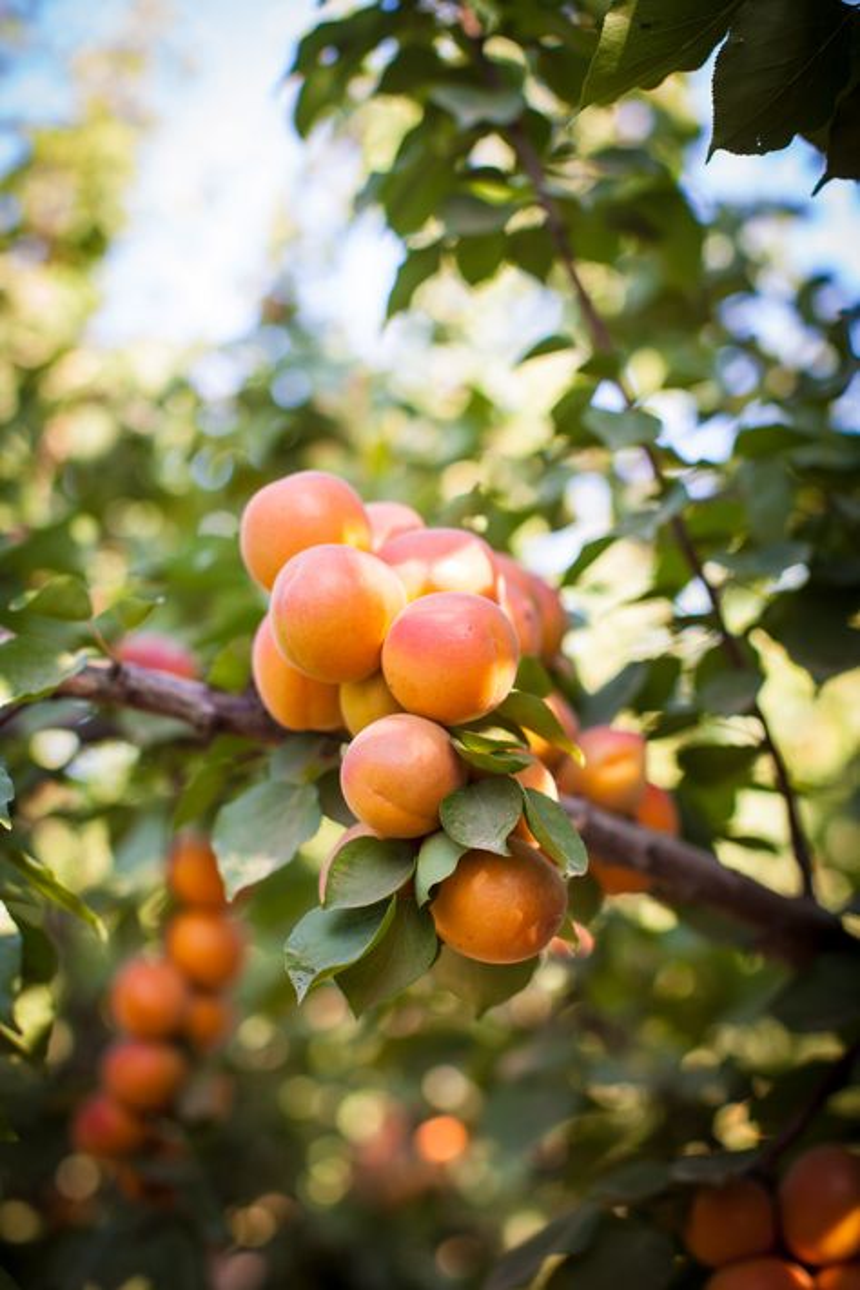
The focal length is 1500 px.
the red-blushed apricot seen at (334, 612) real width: 4.6 centimetres.
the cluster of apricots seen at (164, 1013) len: 18.1 centimetres.
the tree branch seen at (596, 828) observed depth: 57.3 centimetres.
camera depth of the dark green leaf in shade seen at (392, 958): 47.8 centimetres.
